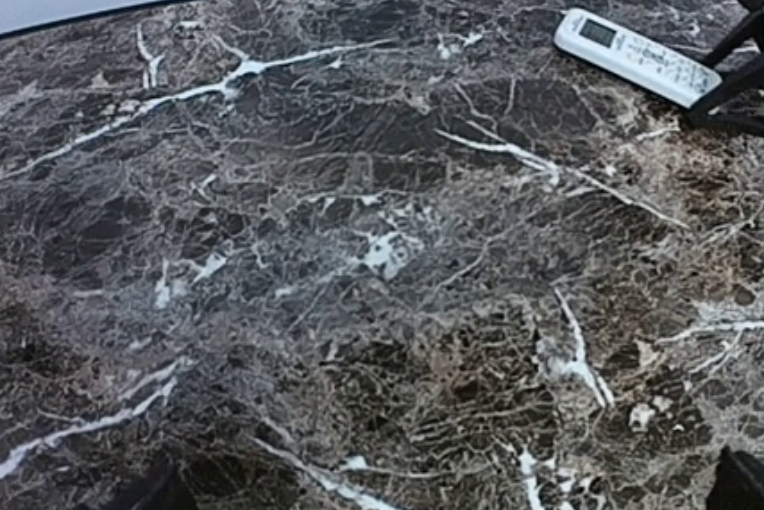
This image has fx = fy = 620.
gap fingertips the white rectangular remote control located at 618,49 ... 390mm
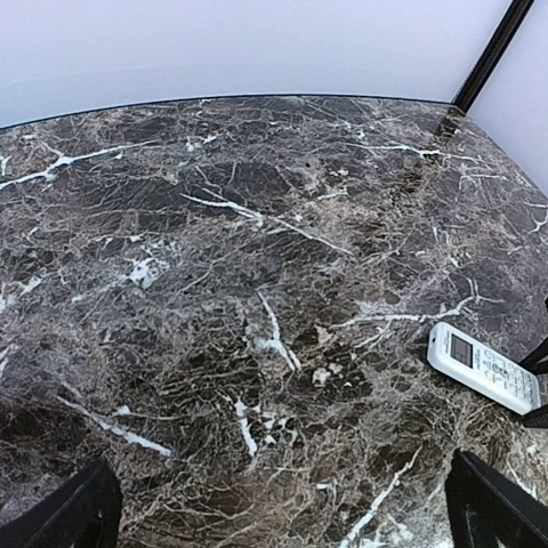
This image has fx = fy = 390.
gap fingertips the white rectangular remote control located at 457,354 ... 259mm
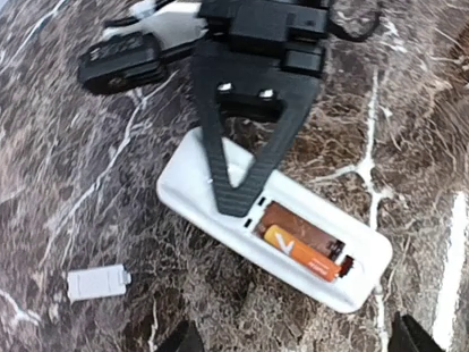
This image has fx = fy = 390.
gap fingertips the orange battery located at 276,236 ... 105mm
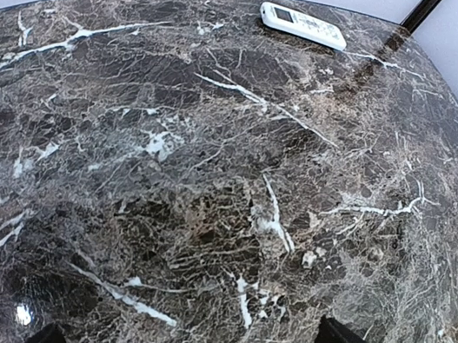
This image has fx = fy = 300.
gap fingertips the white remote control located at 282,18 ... 388mm
